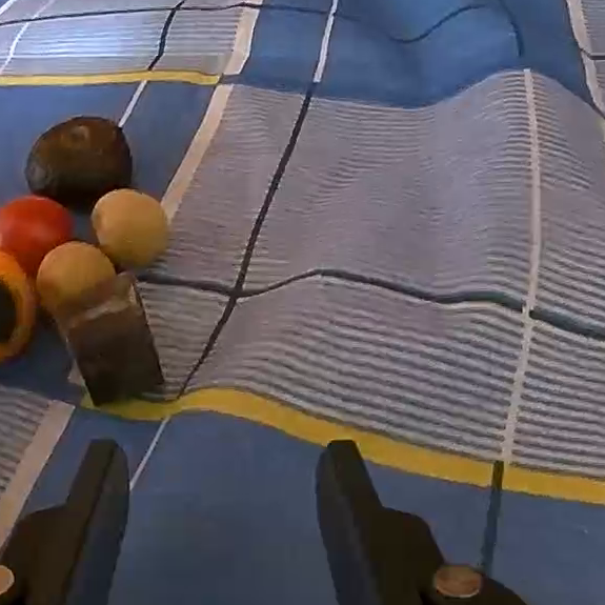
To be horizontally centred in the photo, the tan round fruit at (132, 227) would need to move right.
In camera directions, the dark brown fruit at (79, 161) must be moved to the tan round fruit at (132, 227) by 2 centimetres right, 3 centimetres down and 3 centimetres back.
